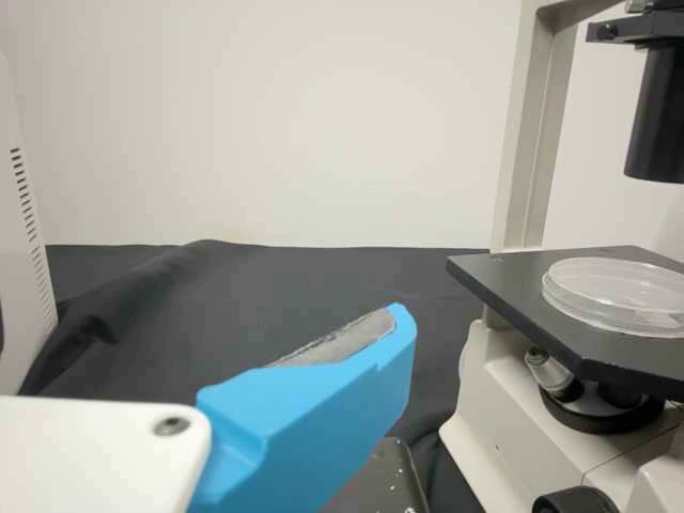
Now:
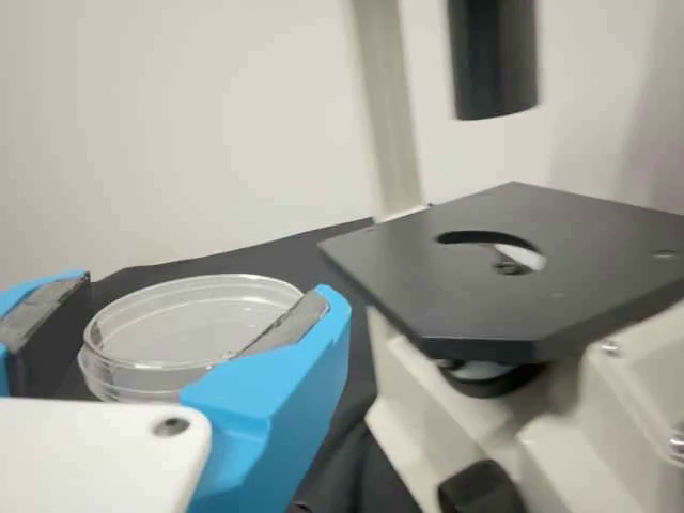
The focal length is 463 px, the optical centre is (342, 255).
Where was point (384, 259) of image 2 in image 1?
[520, 284]
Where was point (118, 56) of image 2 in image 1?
[252, 49]
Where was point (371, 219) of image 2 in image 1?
[441, 249]
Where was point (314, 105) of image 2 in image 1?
[416, 131]
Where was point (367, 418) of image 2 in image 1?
[441, 430]
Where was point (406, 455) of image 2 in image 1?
[481, 472]
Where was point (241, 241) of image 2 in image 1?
[314, 240]
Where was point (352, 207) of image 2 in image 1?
[425, 234]
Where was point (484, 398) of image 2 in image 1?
[589, 433]
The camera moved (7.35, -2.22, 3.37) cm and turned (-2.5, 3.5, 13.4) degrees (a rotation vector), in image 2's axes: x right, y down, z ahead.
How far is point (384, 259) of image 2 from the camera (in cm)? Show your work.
Same point in image 1: (520, 284)
Lens distortion: small
With the camera's turn undone = (520, 284) rotated by (2.5, -3.5, -13.4) degrees = (488, 226)
Disparity in x = 488 − 384 = 104 px
Pixels from centre = 488 − 342 = 146 px
Depth = (focal length × move right − pixels from centre × move ahead) ÷ disparity = (463 × 7.35 − 146 × 3.37) ÷ 104 = (3403.05 − 492.02) ÷ 104 = 2911.03 ÷ 104 = 28.0 cm
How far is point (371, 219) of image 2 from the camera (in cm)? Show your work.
Same point in image 1: (441, 249)
Lens distortion: small
With the camera's turn undone = (441, 249) rotated by (2.5, -3.5, -13.4) degrees = (406, 210)
Disparity in x = 406 − 371 = 35 px
Pixels from centre = 406 − 342 = 64 px
Depth = (focal length × move right − pixels from centre × move ahead) ÷ disparity = (463 × 7.35 − 64 × 3.37) ÷ 35 = (3403.05 − 215.68) ÷ 35 = 3187.37 ÷ 35 = 91.1 cm
